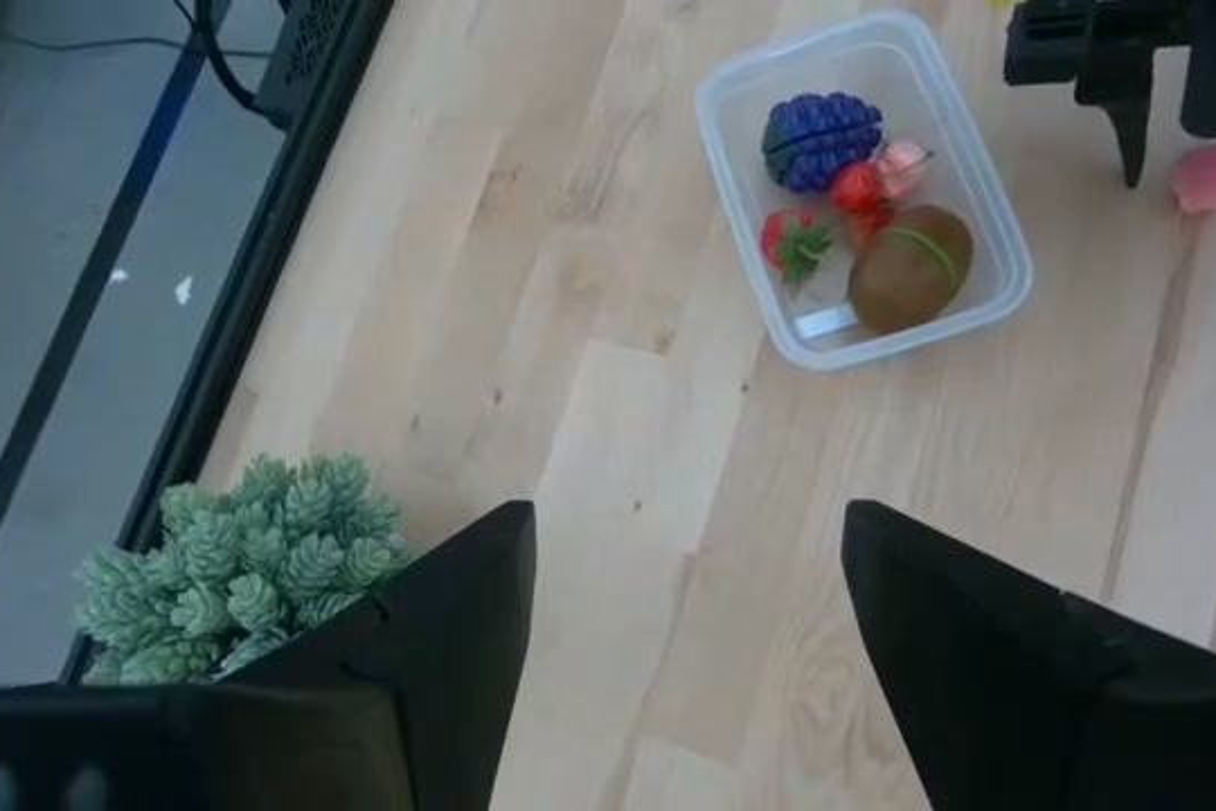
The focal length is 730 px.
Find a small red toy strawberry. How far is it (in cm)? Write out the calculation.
Pixel: (791, 237)
Edge pixels: (773, 212), (815, 270)
Size in the image = sqrt((815 - 773)^2 + (270 - 212)^2) = 72 px
Actual size ≈ 3.8 cm
Depth = focal length * actual size / size in the image = 730 * 3.8 / 72 = 38.5 cm
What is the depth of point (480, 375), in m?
0.420
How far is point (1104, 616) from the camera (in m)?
0.069
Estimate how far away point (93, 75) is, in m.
1.665
